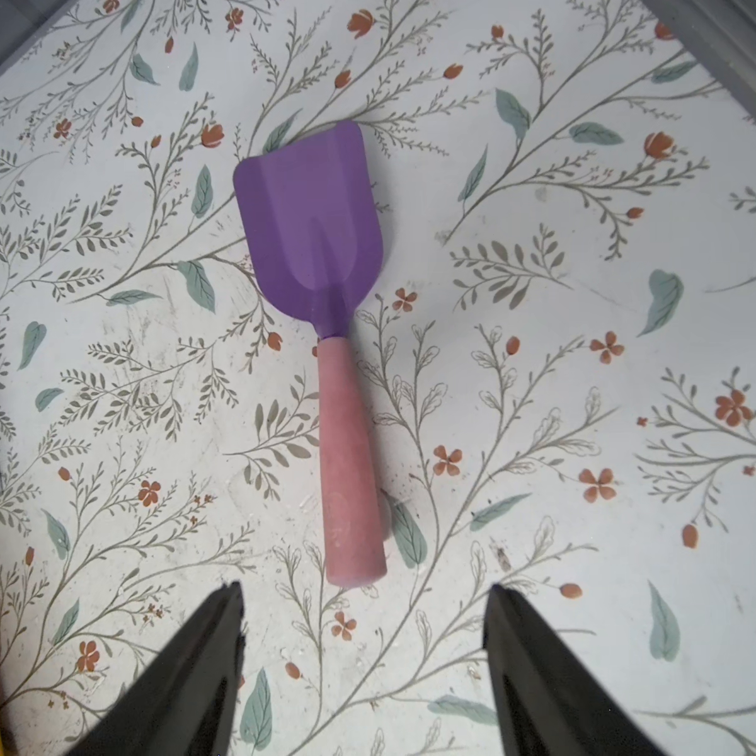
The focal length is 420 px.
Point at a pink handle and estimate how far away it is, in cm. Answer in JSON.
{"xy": [356, 565], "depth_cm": 16.9}
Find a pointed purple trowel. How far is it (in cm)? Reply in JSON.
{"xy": [305, 200], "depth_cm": 21.8}
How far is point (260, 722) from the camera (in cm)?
20.5
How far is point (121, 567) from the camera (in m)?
0.239
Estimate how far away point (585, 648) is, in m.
0.172
